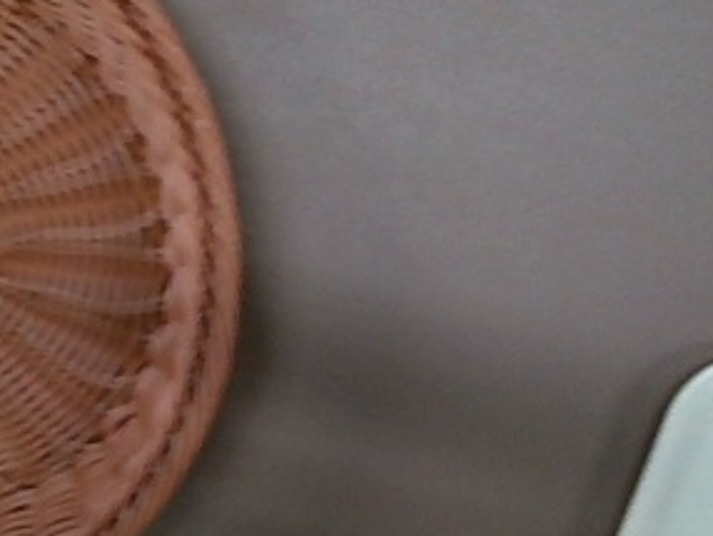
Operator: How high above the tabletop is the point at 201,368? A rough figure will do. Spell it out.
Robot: Fifty-seven millimetres.
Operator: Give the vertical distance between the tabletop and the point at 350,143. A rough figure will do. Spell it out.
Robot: Zero millimetres.
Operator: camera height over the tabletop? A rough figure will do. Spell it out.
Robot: Three hundred seventy-eight millimetres.
